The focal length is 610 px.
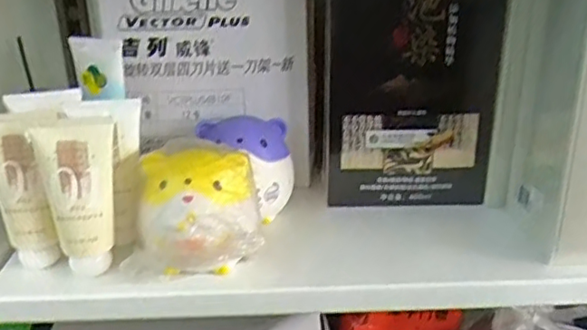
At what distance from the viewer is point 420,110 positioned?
47.9cm

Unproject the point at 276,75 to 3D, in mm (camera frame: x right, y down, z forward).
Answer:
(-14, -73, 504)

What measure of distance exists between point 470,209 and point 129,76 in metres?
0.303

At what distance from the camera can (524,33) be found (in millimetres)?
440

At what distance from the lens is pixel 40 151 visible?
388 mm

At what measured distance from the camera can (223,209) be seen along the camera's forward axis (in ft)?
1.303

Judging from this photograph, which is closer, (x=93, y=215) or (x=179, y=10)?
(x=93, y=215)

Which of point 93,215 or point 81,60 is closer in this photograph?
point 93,215

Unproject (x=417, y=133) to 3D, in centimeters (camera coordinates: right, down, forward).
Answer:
(9.7, -2.4, 48.1)

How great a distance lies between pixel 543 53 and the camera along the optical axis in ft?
1.413

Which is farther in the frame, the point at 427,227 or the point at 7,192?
the point at 427,227

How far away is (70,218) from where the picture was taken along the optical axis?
39.5 cm

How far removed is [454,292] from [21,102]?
0.328 meters

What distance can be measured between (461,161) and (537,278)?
11.8 cm

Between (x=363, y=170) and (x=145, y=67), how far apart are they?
7.73 inches

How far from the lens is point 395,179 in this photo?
19.69 inches

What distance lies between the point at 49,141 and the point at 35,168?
1.01 inches

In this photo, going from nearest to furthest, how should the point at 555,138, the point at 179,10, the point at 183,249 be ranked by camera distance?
the point at 183,249
the point at 555,138
the point at 179,10

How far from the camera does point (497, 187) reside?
19.46 inches

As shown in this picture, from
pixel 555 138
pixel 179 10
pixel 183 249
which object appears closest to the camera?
pixel 183 249

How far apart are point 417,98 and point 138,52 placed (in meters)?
0.225

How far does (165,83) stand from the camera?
503mm

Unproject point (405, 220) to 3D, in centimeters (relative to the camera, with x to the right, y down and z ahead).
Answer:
(9.2, 4.6, 50.4)
